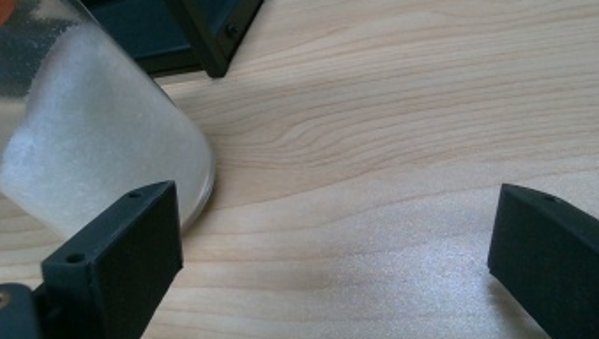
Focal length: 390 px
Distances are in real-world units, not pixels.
**Question:** From the point at column 426, row 71, how far is the point at column 207, row 172? Roughly is fine. Write numbers in words.
**Answer:** One hundred thirty-eight millimetres

**Question:** At what distance from the camera does the point at column 426, row 219 appear? Roughly is fine. Write numbers in words.
**Answer:** One hundred sixty-seven millimetres

**Question:** The point at column 580, row 135 further away than the point at column 207, row 172? Yes or no?
**Answer:** No

